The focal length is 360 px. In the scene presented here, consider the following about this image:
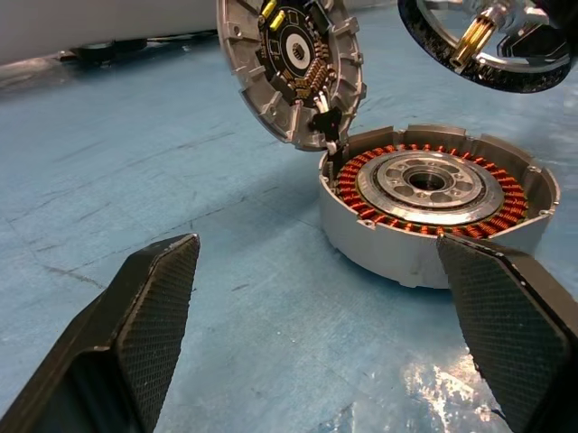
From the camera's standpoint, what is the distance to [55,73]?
18.15 inches

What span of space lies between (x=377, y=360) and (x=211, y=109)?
0.884 ft

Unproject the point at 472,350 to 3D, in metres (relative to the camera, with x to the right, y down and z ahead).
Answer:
(0.046, 0.033, 0.088)

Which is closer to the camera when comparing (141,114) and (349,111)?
(349,111)

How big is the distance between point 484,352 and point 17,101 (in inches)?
18.67

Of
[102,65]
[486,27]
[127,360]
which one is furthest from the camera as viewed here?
[102,65]

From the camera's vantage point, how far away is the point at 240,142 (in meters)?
0.263

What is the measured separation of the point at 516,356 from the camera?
0.231 feet

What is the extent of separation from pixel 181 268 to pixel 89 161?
20.3cm

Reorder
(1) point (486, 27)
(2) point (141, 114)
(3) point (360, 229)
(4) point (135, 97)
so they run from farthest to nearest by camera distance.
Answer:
(4) point (135, 97), (2) point (141, 114), (1) point (486, 27), (3) point (360, 229)

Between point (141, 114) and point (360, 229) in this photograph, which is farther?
point (141, 114)

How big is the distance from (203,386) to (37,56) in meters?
0.507

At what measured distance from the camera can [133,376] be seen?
2.50 inches

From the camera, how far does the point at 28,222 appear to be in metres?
0.195

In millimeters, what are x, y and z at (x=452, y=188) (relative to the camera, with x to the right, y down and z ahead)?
(69, -13, 150)

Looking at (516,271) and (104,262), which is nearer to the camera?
(516,271)

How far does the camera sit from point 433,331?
0.127m

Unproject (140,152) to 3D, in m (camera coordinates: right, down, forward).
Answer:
(-0.109, -0.050, 0.259)

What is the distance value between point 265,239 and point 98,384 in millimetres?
116

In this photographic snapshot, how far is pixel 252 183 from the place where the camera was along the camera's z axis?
8.43 inches

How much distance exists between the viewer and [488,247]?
0.083 metres

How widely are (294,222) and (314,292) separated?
4.8 cm

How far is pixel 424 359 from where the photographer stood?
11.9 centimetres
